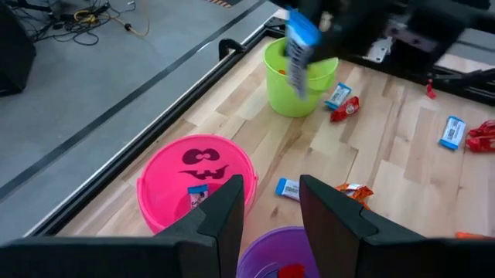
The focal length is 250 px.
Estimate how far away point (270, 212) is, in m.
0.412
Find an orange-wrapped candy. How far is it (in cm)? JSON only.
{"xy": [356, 190], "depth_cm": 40.4}
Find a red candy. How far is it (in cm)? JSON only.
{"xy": [349, 107], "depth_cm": 53.9}
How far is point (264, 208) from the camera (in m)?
0.416
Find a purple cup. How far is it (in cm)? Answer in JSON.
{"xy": [281, 249], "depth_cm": 30.7}
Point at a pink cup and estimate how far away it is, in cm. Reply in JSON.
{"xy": [199, 159], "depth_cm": 39.6}
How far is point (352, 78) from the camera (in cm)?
62.9
